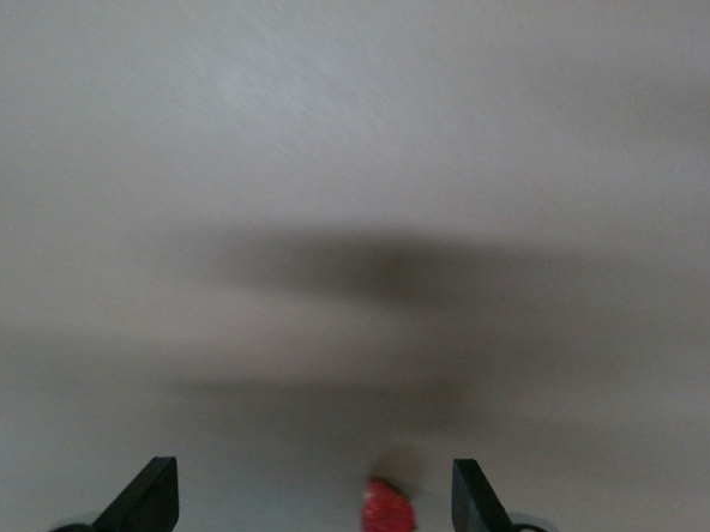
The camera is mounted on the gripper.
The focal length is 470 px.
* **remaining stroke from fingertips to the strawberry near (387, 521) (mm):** 79
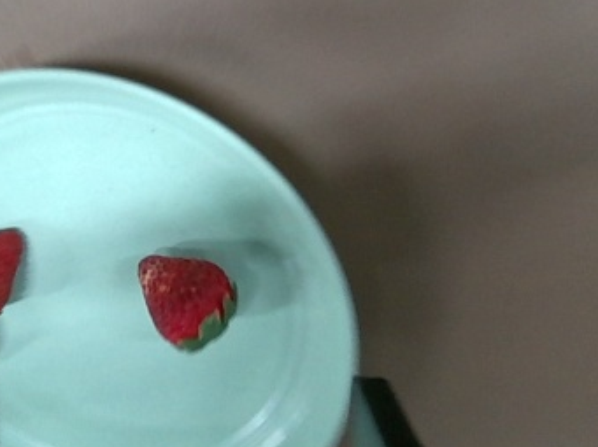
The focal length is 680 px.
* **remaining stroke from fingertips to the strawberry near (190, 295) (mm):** 62
